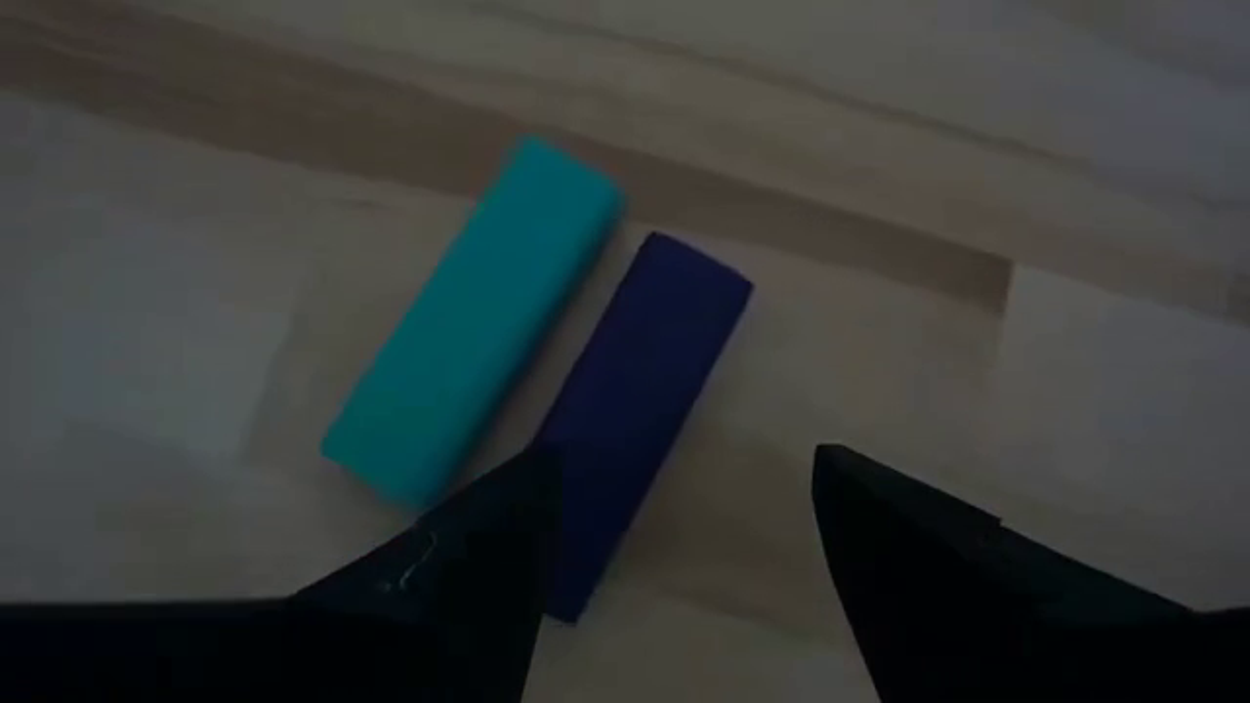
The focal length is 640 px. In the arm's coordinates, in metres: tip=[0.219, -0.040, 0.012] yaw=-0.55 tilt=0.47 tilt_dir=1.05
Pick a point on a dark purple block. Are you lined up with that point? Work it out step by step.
Dark purple block: pixel (633, 418)
Where the gripper would land: (682, 454)
Error right in the image ≈ -0.011 m
Error up in the image ≈ 0.008 m
Image right, in the arm's axes = (cos(yaw), sin(yaw)) = (cos(-0.55), sin(-0.55)) = (0.853, -0.523)
Image up, in the arm's axes = (-sin(yaw), cos(yaw)) = (0.523, 0.853)
Move = error right * image right + error up * image up = -0.011 * (0.853, -0.523) + 0.008 * (0.523, 0.853) = (-0.005, 0.013) m
New position = tip + move = (0.219, -0.040) + (-0.005, 0.013) = (0.214, -0.027) m
Distance to move = sqrt((-0.005)^2 + 0.013^2) = 0.014 m
Lined up (within 0.02 m)? 0.014 < 0.02, so yes
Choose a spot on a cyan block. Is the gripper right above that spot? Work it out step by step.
Cyan block: pixel (475, 321)
Where the gripper would land: (682, 454)
Error right in the image ≈ -0.041 m
Error up in the image ≈ 0.027 m
Image right, in the arm's axes = (cos(yaw), sin(yaw)) = (cos(-0.55), sin(-0.55)) = (0.853, -0.523)
Image up, in the arm's axes = (-sin(yaw), cos(yaw)) = (0.523, 0.853)
Move = error right * image right + error up * image up = -0.041 * (0.853, -0.523) + 0.027 * (0.523, 0.853) = (-0.021, 0.044) m
New position = tip + move = (0.219, -0.040) + (-0.021, 0.044) = (0.198, 0.004) m
Distance to move = sqrt((-0.021)^2 + 0.044^2) = 0.049 m
Lined up (within 0.02 m)? 0.049 >= 0.02, so no
